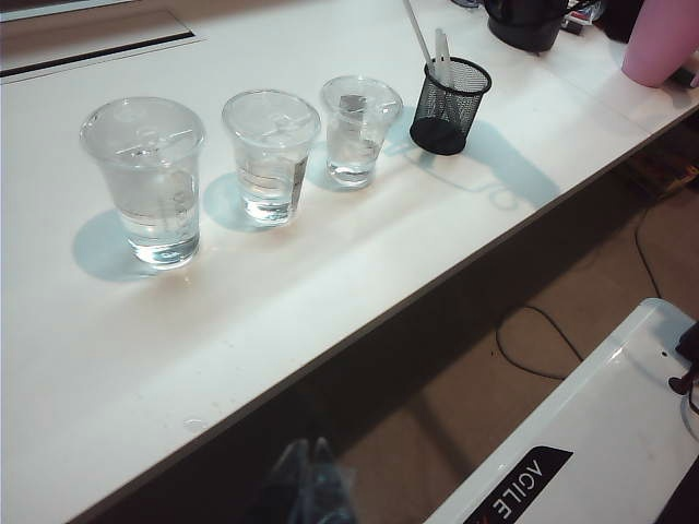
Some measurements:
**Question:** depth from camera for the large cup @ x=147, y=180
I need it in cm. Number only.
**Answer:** 40.5

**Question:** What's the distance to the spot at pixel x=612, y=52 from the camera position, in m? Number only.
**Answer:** 1.030

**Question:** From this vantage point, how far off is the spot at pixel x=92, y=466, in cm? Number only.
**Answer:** 38.3

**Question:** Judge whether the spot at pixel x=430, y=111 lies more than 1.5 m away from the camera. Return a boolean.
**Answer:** False

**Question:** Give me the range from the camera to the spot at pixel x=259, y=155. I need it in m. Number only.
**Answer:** 0.482

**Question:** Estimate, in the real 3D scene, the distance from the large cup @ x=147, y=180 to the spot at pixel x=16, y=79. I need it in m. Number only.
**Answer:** 0.418

